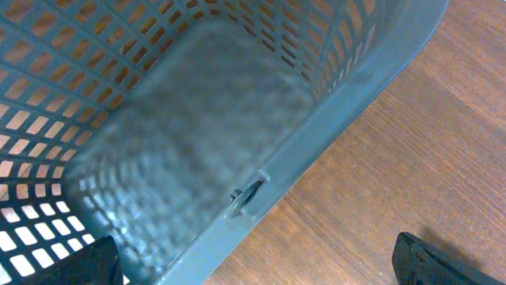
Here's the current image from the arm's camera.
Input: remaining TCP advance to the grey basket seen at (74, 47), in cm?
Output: About 23.9cm.
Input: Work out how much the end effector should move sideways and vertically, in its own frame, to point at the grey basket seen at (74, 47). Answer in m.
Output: The gripper should go 0.195m to the left and 0.042m up.
